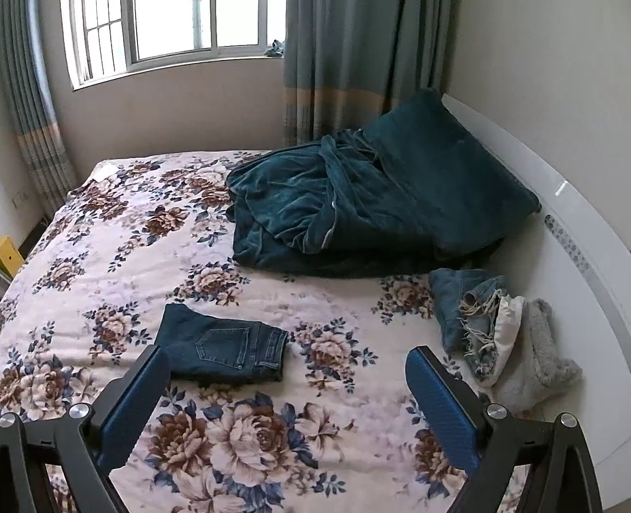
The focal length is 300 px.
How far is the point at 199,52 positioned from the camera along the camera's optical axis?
129.3 cm

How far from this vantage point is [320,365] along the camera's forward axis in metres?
0.674

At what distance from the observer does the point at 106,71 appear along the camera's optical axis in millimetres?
1294

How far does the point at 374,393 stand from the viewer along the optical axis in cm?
63.3

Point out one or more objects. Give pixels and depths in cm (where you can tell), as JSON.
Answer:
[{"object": "rumpled teal blanket", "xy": [366, 207], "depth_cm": 86.7}, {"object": "white headboard", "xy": [577, 246]}]

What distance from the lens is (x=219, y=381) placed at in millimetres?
608

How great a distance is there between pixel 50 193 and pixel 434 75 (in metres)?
2.631

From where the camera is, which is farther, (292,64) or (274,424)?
(292,64)

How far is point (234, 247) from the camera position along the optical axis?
35.78 inches

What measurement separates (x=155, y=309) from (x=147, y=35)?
164.7cm

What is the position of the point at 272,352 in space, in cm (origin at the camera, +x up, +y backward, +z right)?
(-21.6, -63.9, -9.4)

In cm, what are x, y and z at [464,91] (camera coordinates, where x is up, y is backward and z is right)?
(81.7, -117.5, 76.2)

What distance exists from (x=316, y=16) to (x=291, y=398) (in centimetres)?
153.9

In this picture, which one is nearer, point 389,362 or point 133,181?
point 389,362

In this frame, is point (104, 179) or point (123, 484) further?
point (104, 179)

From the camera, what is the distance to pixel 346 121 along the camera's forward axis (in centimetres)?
151.6

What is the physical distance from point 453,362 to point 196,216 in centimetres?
97.6

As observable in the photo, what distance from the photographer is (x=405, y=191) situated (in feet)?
3.101
